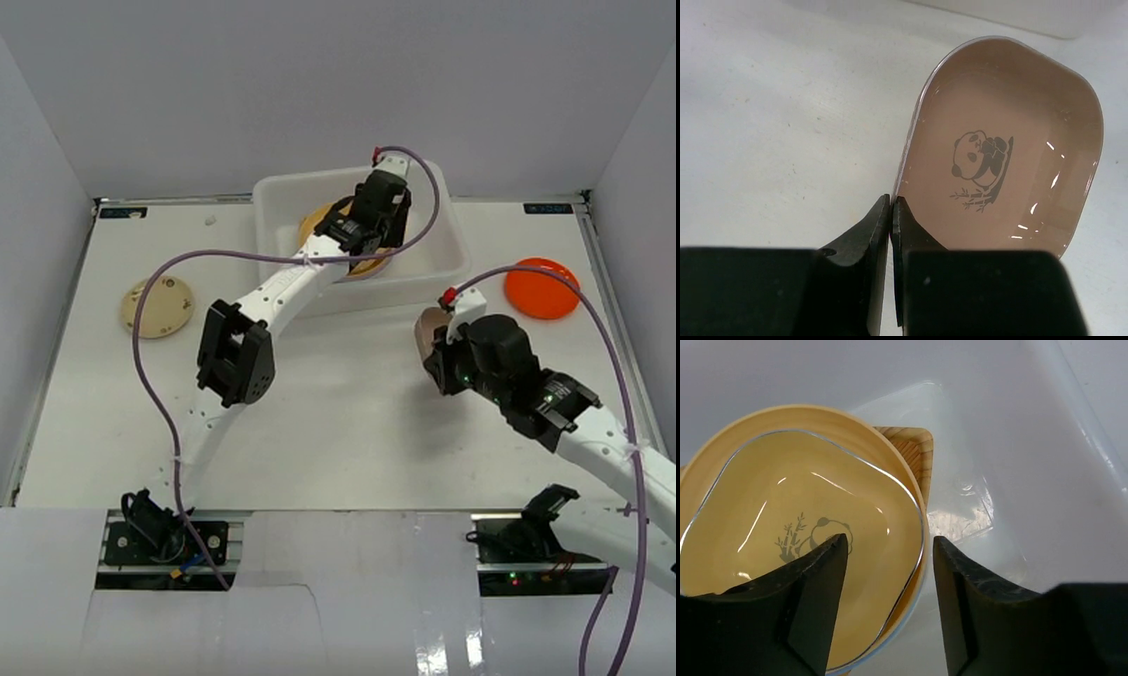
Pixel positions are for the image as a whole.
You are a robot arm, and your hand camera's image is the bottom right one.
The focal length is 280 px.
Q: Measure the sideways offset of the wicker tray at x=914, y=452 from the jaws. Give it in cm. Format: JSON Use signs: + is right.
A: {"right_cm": 1.8}
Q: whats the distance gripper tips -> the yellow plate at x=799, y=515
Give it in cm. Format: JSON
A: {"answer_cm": 10.1}
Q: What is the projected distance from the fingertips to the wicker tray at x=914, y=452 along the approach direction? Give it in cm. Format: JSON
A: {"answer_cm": 9.8}
